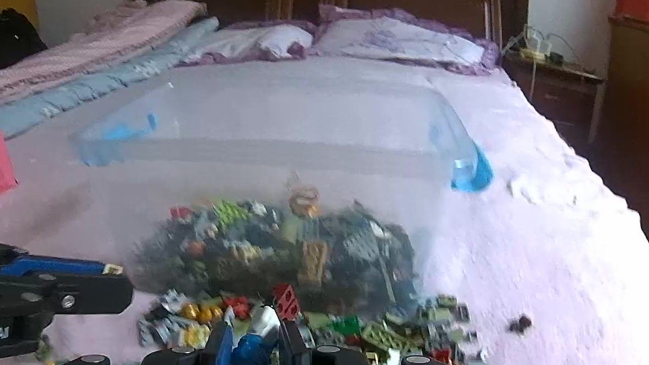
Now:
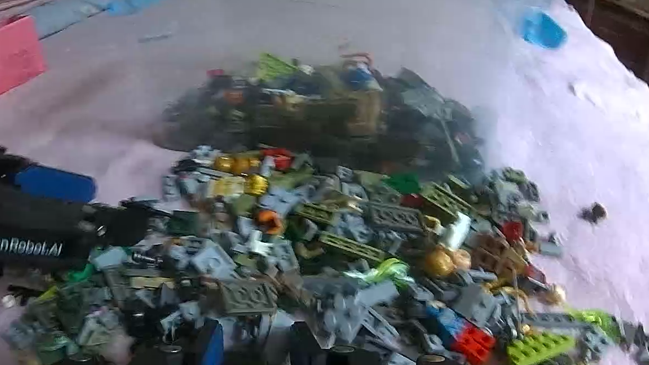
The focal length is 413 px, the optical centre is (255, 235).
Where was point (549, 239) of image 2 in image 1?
[476, 357]
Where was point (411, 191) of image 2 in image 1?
[352, 333]
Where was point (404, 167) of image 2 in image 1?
[347, 308]
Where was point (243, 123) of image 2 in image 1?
[206, 274]
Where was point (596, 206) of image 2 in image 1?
[522, 317]
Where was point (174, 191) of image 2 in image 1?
[149, 338]
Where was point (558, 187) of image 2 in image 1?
[489, 302]
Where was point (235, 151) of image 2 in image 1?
[200, 298]
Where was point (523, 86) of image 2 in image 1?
[461, 194]
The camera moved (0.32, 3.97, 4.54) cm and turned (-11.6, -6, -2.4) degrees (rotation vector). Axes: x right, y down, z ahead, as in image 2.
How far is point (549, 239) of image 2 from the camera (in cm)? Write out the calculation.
In image 1: (476, 357)
Lens distortion: too large to triangulate
Depth by eye: about 19.9 cm
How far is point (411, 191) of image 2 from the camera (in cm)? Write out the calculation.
In image 1: (352, 333)
Lens distortion: too large to triangulate
Depth by eye: about 21.9 cm
